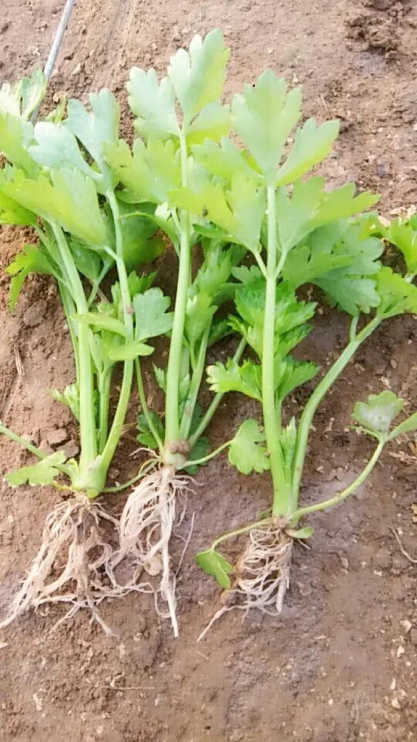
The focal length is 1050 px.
Q: Estimate the distance from the camera to the white fibrous root located at <153, 535>.
A: The white fibrous root located at <153, 535> lies at roughly 0.62 m from the camera.
Q: The surface at <19, 46> is how far from the camera?
A: The estimated depth of the surface at <19, 46> from the camera is 0.81 m.
Q: I need to know if the surface at <335, 421> is closer than 0.3 m to the camera. Answer yes or no.
A: no
Q: What's the length of the vector from the uprooted plant located at <194, 298> to the green celery petiole located at <269, 370>?
A: Between the uprooted plant located at <194, 298> and the green celery petiole located at <269, 370>, the distance is 0.07 m.
Q: Distance of the green celery petiole located at <269, 370> from the lens?
A: By my estimate, the green celery petiole located at <269, 370> is 0.59 m from the camera.
